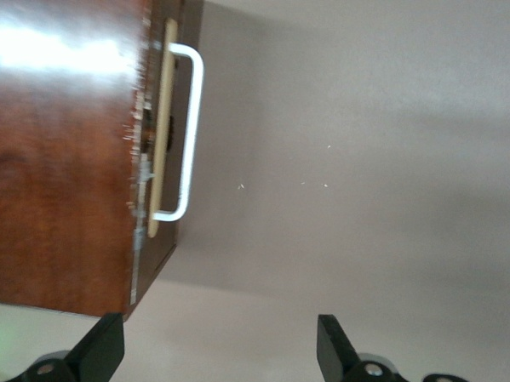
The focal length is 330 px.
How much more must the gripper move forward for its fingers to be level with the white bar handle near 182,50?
It's 14.7 centimetres.
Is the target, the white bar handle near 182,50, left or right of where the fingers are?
That's left.
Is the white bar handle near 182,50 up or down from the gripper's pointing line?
Go up.
